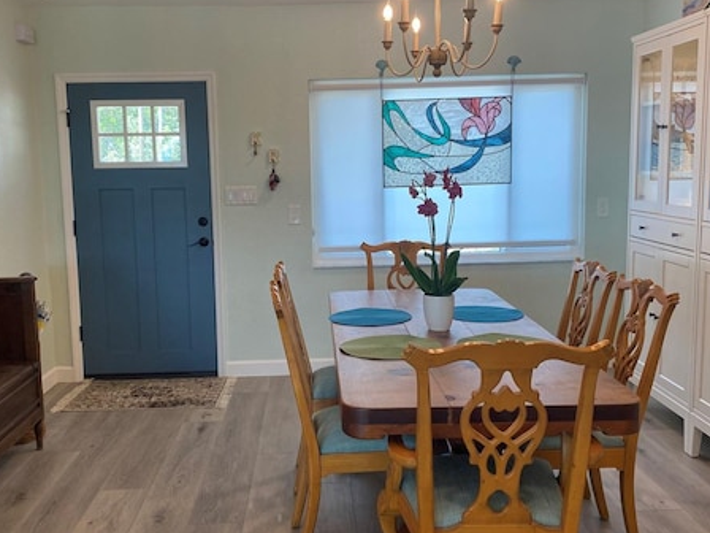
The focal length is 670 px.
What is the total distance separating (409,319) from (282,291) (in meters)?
0.56

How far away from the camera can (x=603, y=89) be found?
4385 millimetres

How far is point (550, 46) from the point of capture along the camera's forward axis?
433 cm

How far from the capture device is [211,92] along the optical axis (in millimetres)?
4267

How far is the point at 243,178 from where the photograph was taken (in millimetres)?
4350

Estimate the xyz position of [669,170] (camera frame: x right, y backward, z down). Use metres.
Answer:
(1.60, -3.42, -0.49)

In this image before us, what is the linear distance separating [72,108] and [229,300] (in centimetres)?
160

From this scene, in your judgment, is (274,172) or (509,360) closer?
(509,360)

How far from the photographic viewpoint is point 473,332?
8.40 feet

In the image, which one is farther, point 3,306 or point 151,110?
point 151,110

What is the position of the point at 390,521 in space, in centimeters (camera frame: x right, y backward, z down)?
(11, -211, 80)

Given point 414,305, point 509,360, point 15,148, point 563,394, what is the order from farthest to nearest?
point 15,148
point 414,305
point 563,394
point 509,360

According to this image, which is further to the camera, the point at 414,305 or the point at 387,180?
the point at 387,180

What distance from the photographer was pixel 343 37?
14.1 ft

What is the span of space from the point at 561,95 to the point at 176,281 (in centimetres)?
283

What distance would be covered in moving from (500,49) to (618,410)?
3077 mm

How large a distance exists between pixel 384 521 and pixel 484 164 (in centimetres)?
286

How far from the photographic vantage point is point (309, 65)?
4.30 metres

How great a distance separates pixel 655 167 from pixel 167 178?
9.60 feet

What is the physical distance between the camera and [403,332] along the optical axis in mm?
2577

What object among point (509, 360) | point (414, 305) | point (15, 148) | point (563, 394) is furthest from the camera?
point (15, 148)

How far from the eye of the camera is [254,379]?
447cm

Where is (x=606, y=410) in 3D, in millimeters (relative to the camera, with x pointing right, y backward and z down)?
(673, -1805, 384)
